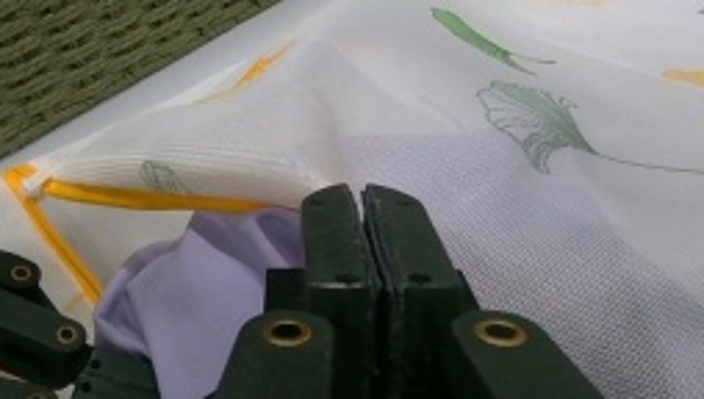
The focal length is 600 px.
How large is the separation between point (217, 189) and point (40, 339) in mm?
59

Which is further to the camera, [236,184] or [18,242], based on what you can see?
[18,242]

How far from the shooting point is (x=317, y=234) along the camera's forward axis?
0.302 ft

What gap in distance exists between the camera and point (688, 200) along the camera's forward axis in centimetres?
25.6

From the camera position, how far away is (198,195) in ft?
0.554

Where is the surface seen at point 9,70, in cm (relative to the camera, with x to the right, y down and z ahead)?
(-16.7, -6.3, 28.0)

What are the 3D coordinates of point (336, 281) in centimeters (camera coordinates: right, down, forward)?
(-0.2, 1.1, 8.0)

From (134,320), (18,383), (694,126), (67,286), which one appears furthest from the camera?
(694,126)

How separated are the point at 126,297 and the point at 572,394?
0.132 m

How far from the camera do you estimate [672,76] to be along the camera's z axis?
1.021ft

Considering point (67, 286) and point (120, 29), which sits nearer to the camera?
point (67, 286)

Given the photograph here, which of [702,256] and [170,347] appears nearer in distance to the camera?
[170,347]

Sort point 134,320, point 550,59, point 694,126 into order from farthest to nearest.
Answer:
point 550,59 → point 694,126 → point 134,320

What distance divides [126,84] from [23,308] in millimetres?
214

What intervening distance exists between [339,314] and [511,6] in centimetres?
32.8

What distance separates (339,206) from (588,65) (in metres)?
0.261

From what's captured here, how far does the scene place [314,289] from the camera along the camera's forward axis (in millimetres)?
79

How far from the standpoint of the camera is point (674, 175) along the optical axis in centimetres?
26.6

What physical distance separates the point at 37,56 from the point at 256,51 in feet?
0.396

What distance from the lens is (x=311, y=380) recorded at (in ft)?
0.205

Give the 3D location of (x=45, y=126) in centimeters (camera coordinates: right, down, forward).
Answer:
(-16.3, -3.9, 30.7)

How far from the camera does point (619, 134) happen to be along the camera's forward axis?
0.284 metres

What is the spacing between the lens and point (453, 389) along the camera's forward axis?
7.0 centimetres
